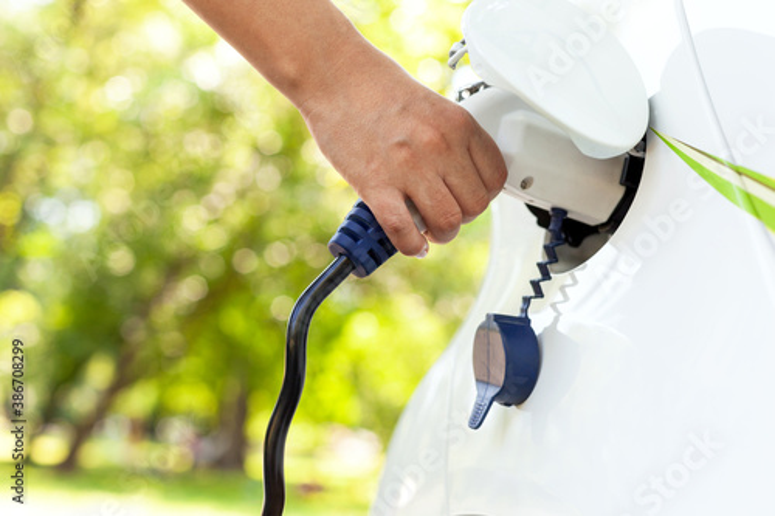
The spot at 774,301 appears at a camera distance of 28.1 in.
The straight-line distance between the spot at 499,16 and the blue plastic connector latch at pixel 504,363 is 8.9 in.
The range from the camera to the blue plastic connector latch at pixel 504,363 is 33.3 in.
Measured in 3D, the distance from the spot at 774,301 to the spot at 650,228 is 4.3 in.
Measured from the camera, the spot at 650,228 is 31.6 in away.
Looking through the camera, the spot at 499,16 is about 32.9 in away.
